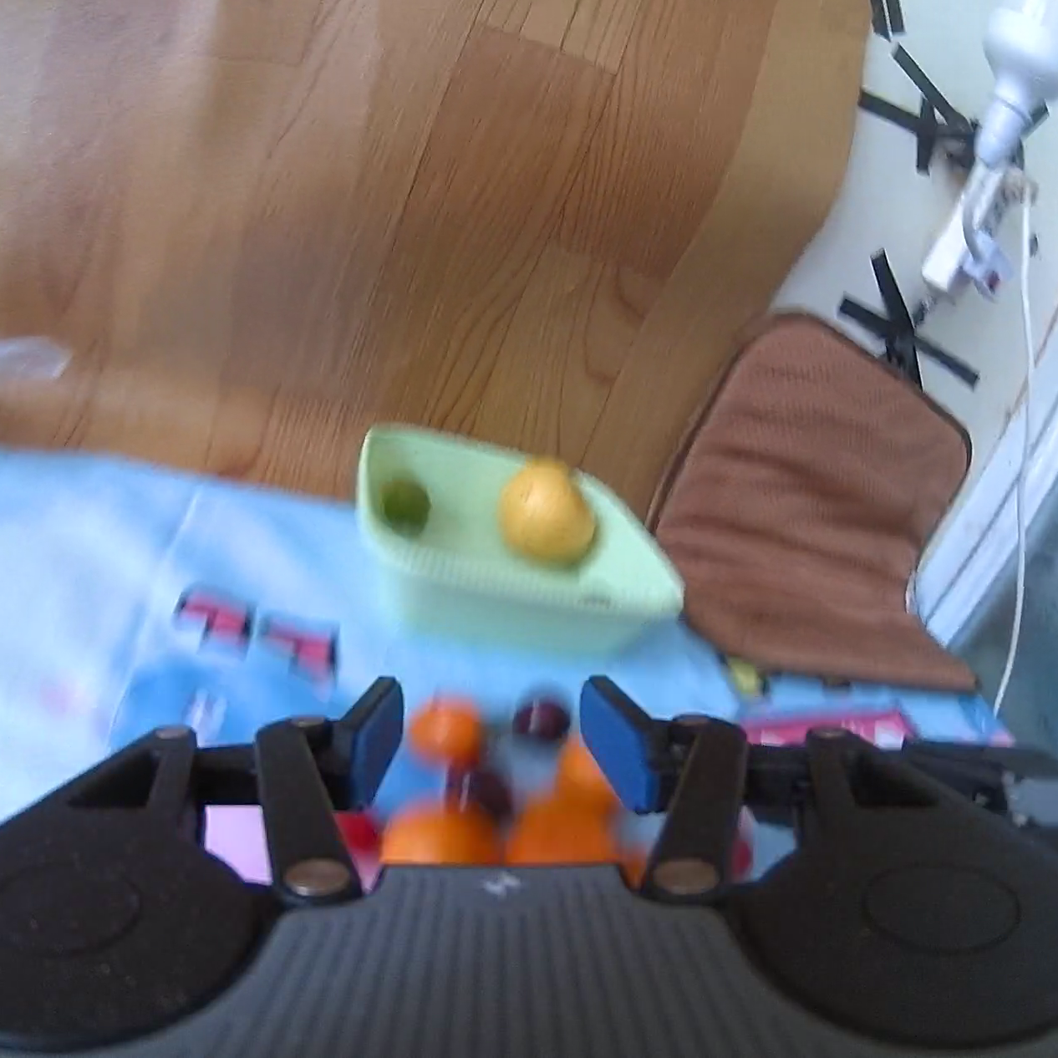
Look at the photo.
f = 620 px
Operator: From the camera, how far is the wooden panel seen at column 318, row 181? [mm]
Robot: 307 mm from the camera.
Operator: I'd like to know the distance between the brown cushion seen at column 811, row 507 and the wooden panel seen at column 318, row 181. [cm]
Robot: I get 46.6 cm.
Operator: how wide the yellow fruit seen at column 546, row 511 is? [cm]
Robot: I'd estimate 5.8 cm.
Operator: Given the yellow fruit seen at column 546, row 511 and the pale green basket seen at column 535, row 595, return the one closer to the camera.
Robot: Should be the pale green basket.
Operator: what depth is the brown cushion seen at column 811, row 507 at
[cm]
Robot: Estimated at 50.6 cm.
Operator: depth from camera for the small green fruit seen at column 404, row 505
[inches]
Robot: Close to 15.4 in.
